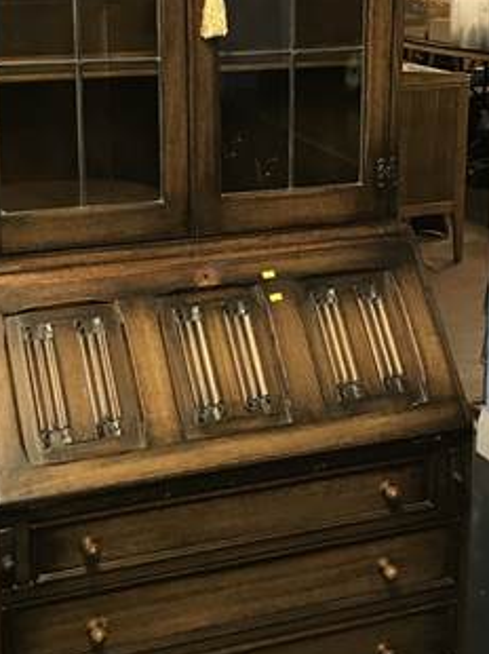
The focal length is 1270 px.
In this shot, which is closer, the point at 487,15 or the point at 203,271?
the point at 203,271

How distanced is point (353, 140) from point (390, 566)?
2.52 feet

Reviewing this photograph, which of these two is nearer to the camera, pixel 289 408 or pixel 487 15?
pixel 289 408

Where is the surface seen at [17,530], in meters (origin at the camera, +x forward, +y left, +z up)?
(1.99, 0.35, -0.31)

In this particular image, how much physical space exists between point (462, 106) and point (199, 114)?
366 centimetres

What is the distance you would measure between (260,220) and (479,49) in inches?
176

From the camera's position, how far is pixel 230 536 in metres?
2.15

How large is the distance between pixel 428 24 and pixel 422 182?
1913mm

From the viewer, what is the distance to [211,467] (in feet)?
6.83

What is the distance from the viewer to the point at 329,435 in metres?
2.16

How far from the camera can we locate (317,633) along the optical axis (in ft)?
7.40

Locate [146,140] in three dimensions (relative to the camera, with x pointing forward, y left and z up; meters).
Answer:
(2.20, 0.17, 0.33)

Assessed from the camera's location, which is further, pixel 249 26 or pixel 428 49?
pixel 428 49

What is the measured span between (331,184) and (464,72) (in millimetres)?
3905

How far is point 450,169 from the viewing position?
19.0 feet

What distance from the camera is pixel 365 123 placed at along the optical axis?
2.31 m

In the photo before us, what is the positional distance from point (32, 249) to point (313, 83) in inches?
23.6

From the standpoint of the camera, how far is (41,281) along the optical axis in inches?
82.9

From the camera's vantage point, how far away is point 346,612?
2.26m

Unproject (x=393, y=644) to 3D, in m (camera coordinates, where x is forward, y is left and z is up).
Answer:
(2.32, -0.27, -0.56)

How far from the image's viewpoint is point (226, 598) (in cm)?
218
